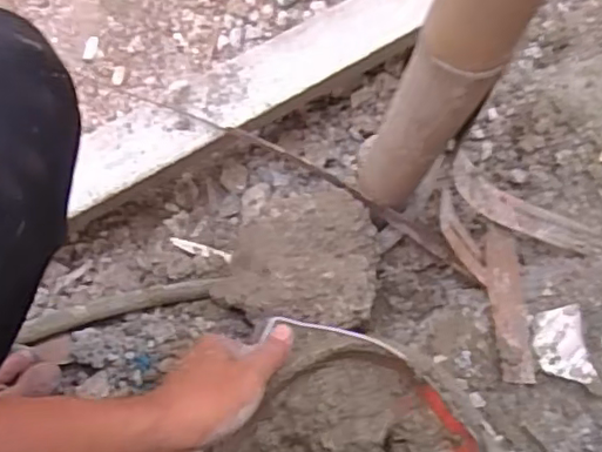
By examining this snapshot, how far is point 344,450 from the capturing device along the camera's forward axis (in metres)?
0.55

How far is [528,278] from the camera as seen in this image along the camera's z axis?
2.421 feet

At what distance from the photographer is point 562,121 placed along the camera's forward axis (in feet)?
2.49

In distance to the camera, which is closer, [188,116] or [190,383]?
[190,383]

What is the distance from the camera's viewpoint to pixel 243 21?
34.23 inches

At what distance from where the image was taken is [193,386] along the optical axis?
0.43 m

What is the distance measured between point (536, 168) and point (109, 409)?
551mm

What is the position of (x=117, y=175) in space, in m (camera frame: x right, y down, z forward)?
(-0.180, -0.049, 0.684)

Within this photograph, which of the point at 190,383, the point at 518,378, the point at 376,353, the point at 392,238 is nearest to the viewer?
the point at 190,383

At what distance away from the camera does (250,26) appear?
0.87 metres

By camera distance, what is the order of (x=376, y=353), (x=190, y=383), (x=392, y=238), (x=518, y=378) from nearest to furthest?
(x=190, y=383)
(x=376, y=353)
(x=518, y=378)
(x=392, y=238)

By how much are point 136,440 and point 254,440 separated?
0.513 feet

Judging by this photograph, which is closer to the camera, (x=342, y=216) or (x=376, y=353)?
(x=376, y=353)

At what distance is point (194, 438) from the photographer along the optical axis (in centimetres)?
41.9

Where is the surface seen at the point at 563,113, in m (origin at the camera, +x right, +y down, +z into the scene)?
(0.288, -0.123, 0.760)

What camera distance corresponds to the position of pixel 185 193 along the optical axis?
823 mm

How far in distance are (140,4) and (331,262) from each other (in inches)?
17.23

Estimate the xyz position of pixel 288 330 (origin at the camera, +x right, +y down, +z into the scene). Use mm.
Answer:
(-9, 76, 501)

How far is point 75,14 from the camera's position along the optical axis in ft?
2.83

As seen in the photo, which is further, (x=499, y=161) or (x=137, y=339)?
(x=499, y=161)

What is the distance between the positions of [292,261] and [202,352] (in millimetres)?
209

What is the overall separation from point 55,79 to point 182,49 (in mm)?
520

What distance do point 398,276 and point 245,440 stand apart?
0.31m
